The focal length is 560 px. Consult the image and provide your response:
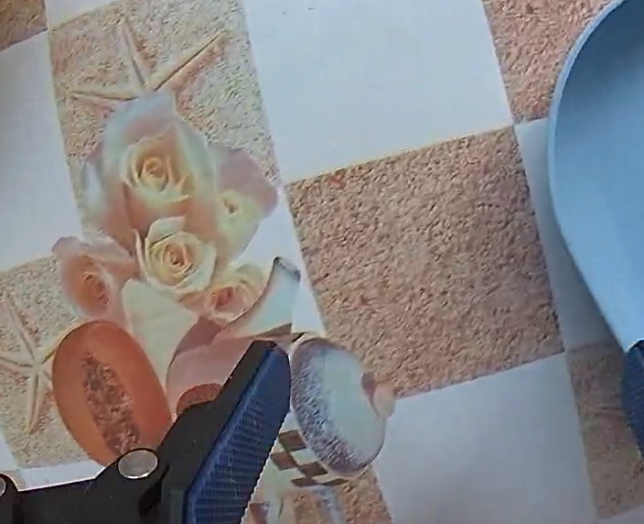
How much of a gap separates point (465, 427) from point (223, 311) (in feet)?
0.265

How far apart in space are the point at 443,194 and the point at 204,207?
0.069 m

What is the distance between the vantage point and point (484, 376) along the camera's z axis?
163mm

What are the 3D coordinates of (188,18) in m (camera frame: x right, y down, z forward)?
(-0.042, -0.070, 0.154)

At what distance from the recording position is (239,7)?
152mm

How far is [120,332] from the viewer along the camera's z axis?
0.566ft

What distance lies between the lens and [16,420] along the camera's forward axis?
184 millimetres

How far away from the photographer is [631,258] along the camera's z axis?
151 mm

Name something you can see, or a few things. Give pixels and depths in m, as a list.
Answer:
- patterned table [378,20]: 0.148 m

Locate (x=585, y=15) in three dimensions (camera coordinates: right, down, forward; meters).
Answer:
(0.075, -0.073, 0.141)

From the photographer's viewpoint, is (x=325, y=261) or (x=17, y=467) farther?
(x=17, y=467)

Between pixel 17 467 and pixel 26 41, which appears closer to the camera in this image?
pixel 26 41

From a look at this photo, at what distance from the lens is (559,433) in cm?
16.3

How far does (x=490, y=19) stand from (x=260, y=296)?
10.4 cm

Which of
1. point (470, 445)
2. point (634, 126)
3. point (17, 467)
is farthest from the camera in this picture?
point (17, 467)

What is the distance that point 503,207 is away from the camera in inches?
6.04

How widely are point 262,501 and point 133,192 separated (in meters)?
0.106

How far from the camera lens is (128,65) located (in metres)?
0.158
